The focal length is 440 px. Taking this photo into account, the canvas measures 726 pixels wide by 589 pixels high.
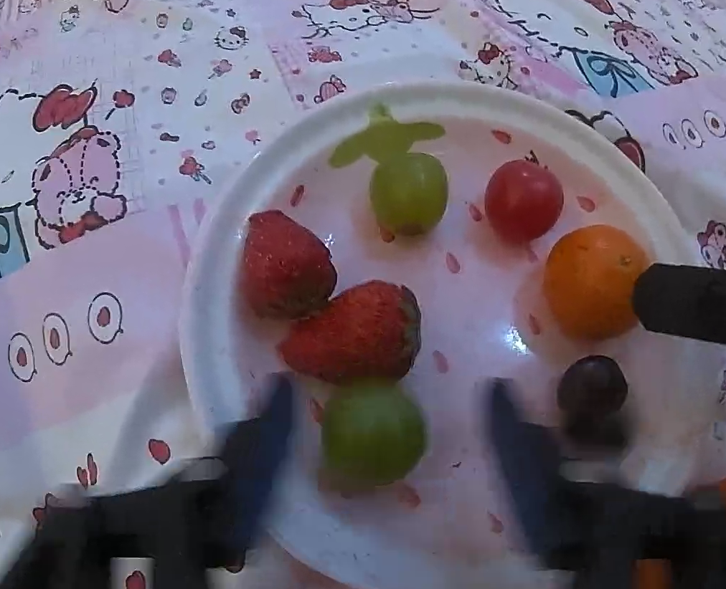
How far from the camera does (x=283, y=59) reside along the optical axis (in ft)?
0.608

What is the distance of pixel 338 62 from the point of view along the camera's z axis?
0.603ft

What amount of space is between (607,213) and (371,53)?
0.133m

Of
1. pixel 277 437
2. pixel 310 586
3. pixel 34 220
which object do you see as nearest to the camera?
pixel 277 437

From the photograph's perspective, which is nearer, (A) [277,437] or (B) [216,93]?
(A) [277,437]

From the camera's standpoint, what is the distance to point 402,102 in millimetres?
173

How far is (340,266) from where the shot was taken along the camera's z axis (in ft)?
0.542

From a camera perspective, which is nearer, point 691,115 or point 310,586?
point 310,586

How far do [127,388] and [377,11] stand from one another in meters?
0.223

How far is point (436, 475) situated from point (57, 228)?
16.7 centimetres

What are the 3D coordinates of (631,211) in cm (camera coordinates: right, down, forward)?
(11.8, -3.6, 16.6)

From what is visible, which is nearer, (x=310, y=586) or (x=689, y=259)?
(x=310, y=586)

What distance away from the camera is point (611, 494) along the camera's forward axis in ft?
0.211

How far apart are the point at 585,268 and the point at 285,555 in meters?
0.137

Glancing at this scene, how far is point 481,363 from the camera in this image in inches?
6.17

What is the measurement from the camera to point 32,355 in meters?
0.130

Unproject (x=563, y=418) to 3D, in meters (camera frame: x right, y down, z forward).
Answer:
(0.072, 0.046, 0.145)

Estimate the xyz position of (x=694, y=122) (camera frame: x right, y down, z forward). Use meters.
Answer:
(0.186, -0.096, 0.183)

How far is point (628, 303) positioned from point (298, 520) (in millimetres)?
131

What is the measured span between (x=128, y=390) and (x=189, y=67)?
15.3 centimetres

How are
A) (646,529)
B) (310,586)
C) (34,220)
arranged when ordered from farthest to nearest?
(34,220) → (310,586) → (646,529)

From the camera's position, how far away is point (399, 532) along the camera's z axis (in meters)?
0.124

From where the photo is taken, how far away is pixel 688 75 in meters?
0.195
